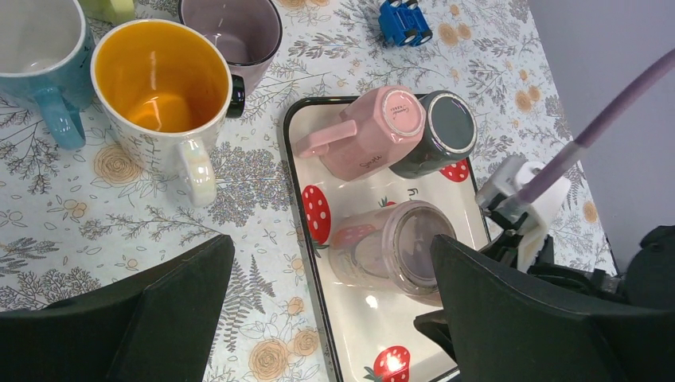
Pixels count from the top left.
Question: If paper is unrolled rightward across the image from beyond both, which of the handle at pixel (60, 113) or the pink mug at pixel (376, 133) vanishes under it first?
Answer: The handle.

Question: If this photo were mirrored horizontally, which would appear on the right, the pink mug at pixel (376, 133) or the handle at pixel (60, 113)?
Answer: The handle.

